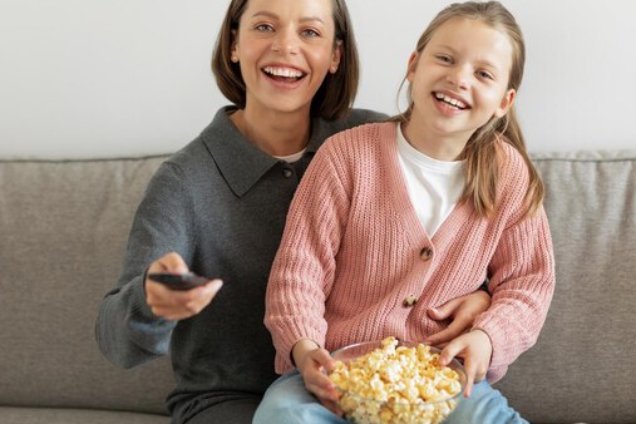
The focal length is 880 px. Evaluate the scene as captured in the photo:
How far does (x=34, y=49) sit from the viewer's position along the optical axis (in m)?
2.25

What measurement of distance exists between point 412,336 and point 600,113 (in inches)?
34.3

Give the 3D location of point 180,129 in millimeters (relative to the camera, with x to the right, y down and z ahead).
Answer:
(-355, -211, 2258)

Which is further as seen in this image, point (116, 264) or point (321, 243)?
point (116, 264)

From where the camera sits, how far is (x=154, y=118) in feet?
7.40

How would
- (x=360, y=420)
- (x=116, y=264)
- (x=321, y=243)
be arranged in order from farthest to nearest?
(x=116, y=264) → (x=321, y=243) → (x=360, y=420)

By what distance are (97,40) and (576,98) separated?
3.94ft

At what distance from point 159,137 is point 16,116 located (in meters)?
0.39

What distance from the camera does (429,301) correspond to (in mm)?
1635

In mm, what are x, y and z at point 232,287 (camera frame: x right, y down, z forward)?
(-170, 152, 1758)

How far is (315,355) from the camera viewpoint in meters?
1.44

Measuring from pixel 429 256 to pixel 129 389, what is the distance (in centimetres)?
82

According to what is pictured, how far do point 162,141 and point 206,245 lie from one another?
63 centimetres

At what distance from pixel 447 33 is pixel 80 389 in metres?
1.15

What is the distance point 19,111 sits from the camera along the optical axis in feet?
7.52

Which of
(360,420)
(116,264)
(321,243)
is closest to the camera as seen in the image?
(360,420)

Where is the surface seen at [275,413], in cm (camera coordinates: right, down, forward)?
(-7, 32, 141)

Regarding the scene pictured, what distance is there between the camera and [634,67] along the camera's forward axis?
6.97 feet

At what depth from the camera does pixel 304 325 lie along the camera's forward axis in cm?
153

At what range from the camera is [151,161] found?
2.09 m

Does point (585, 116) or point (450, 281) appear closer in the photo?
point (450, 281)

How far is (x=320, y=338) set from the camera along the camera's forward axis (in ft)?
5.05

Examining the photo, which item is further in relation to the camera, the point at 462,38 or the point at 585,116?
the point at 585,116
